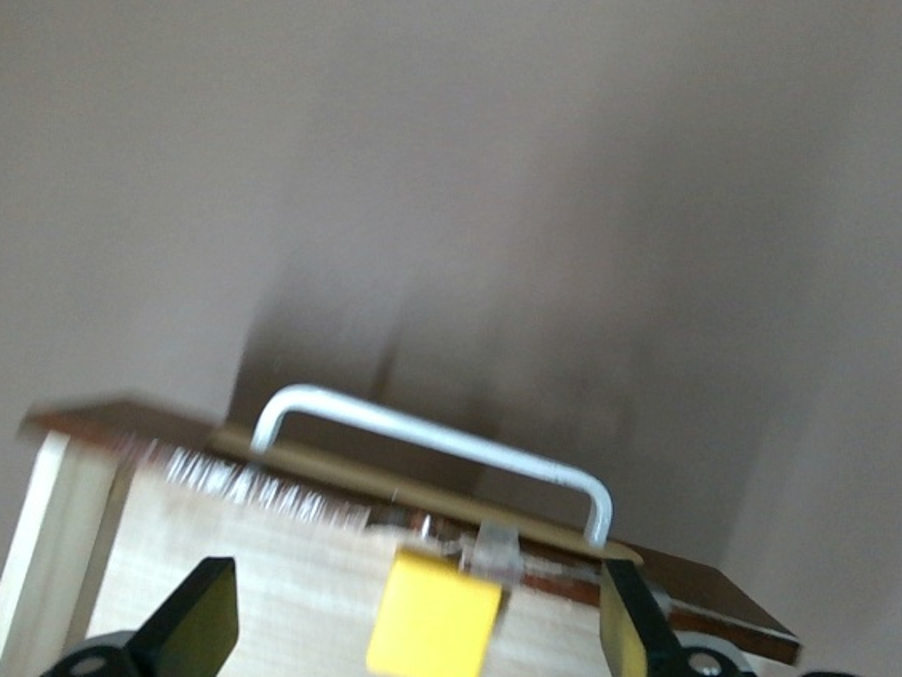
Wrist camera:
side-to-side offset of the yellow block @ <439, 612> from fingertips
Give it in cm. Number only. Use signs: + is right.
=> 0.1
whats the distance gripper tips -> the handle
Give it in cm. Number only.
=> 15.6
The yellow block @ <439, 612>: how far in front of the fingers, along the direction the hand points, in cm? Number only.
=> 11.3
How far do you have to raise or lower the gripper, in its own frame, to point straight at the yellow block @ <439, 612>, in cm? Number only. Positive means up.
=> -7.3
